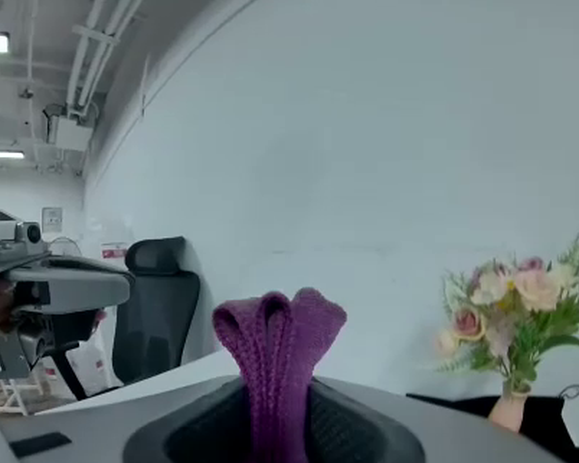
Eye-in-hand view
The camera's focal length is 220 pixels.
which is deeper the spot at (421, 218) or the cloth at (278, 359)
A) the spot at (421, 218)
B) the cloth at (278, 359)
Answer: A)
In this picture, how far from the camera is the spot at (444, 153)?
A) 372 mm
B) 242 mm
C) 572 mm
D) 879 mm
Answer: A)
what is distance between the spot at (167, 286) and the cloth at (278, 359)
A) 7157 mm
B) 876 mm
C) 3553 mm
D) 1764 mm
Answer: B)
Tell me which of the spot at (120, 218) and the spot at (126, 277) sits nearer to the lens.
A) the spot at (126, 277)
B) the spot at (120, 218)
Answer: A)
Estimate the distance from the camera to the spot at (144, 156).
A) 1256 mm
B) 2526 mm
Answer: A)
